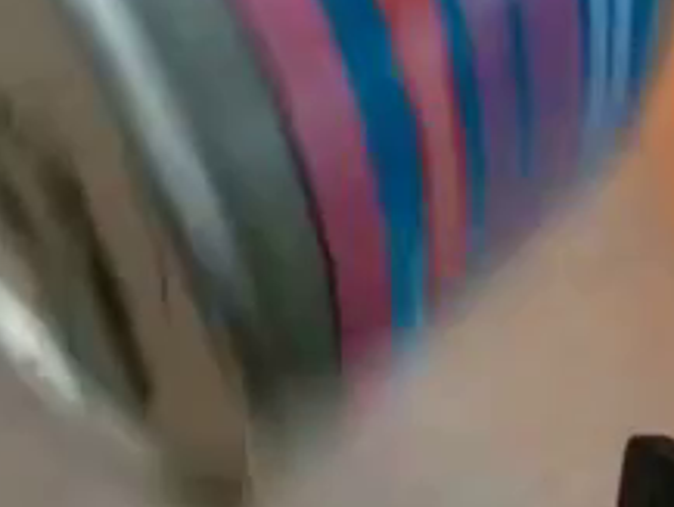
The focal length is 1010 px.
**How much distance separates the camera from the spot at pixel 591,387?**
14.9 centimeters

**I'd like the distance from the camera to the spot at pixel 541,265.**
14.8 centimeters

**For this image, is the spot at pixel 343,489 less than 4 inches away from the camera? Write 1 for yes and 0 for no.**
0

